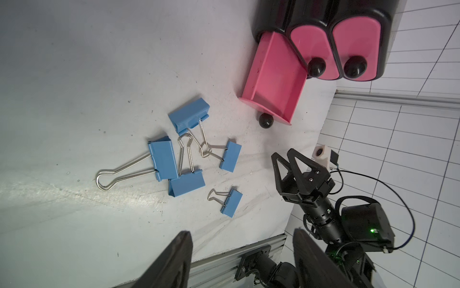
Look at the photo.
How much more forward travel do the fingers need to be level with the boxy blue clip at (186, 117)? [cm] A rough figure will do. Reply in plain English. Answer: Something like 14 cm.
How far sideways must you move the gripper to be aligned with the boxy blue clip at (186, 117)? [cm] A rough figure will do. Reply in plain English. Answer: Around 7 cm to the left.
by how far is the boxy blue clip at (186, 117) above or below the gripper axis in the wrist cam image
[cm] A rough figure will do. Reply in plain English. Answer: Estimate: 2 cm up.
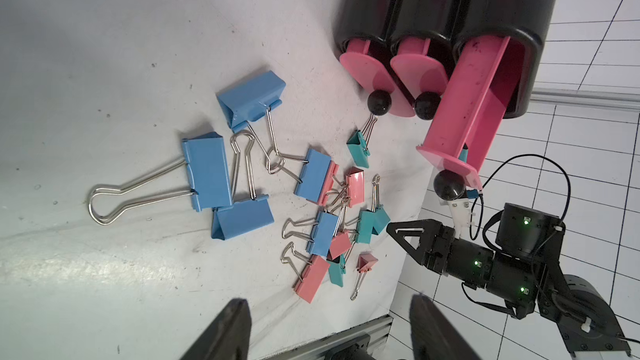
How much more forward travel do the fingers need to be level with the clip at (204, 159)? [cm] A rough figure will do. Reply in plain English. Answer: Something like 10 cm.
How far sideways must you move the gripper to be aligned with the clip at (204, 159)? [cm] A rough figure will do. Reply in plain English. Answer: Around 8 cm to the left.
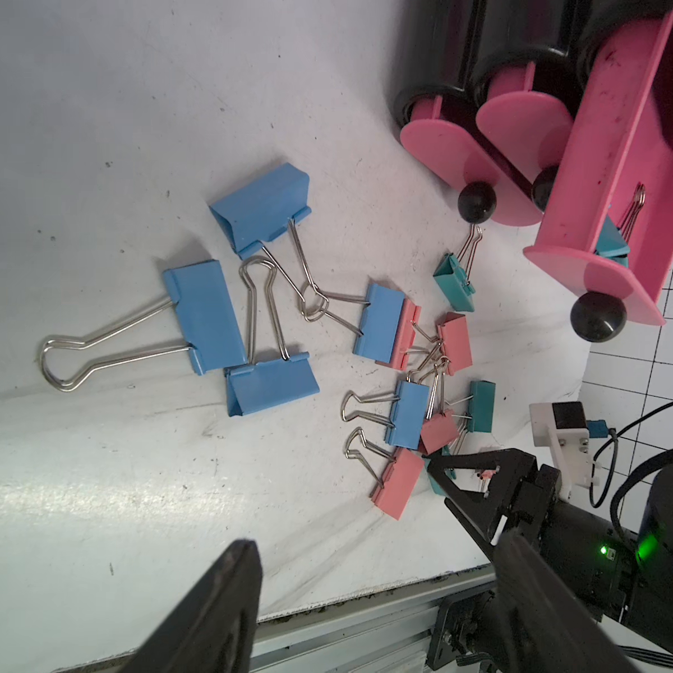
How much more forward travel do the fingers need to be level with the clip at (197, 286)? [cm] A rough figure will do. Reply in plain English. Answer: Something like 11 cm.
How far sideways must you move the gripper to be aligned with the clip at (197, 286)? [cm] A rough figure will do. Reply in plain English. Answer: Around 8 cm to the left.
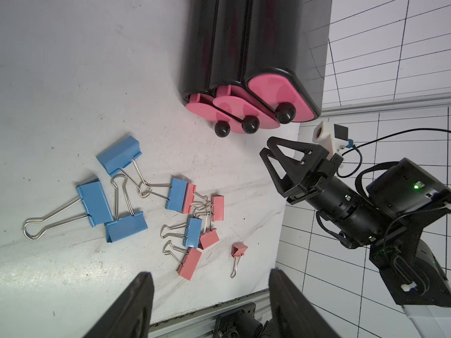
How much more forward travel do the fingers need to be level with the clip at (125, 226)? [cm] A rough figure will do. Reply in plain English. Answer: Something like 14 cm.
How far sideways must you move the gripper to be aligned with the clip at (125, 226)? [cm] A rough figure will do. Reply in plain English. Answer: Around 11 cm to the left.
